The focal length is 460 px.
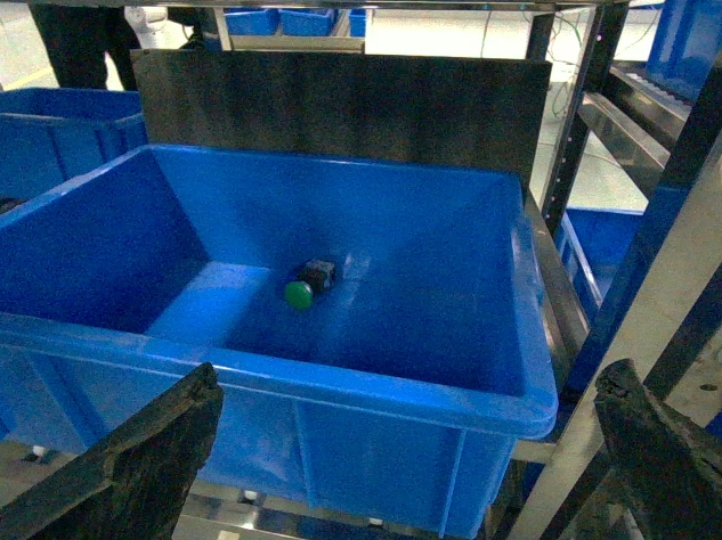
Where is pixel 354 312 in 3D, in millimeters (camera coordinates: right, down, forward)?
(-9, 52, 557)

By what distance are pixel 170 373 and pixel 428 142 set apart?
372mm

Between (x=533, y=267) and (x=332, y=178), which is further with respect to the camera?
(x=332, y=178)

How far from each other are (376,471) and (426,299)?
11.86 inches

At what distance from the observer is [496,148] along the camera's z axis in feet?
1.647

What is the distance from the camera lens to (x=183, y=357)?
266mm

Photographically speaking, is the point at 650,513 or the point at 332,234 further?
the point at 332,234

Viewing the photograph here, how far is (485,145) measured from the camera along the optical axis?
0.503 metres

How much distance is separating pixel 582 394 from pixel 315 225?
1.179 ft

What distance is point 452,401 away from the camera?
23.8 centimetres

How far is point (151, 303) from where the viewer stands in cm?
57.3

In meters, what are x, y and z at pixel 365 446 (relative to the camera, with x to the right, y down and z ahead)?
(0.003, 0.111, 0.284)

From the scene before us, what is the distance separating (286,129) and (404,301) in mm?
253

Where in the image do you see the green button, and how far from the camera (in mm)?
[300, 292], 545 mm

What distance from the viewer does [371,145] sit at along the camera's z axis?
53.1 centimetres

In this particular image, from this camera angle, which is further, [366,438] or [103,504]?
[366,438]

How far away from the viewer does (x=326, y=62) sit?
19.65 inches

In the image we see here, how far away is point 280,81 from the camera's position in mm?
520
